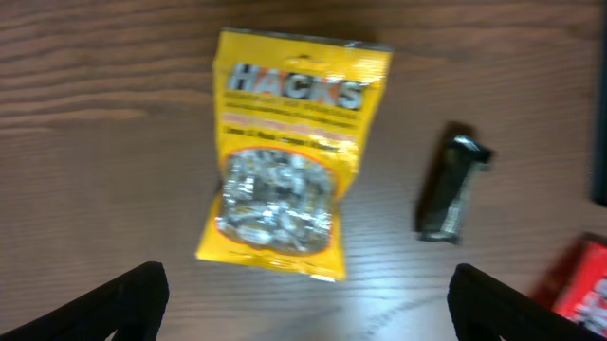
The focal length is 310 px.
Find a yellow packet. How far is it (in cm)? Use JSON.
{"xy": [300, 83], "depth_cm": 20.0}
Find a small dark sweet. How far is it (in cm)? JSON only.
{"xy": [465, 160], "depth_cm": 20.7}
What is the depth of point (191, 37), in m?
0.214
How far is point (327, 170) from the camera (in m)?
0.205
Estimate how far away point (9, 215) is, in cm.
24.6
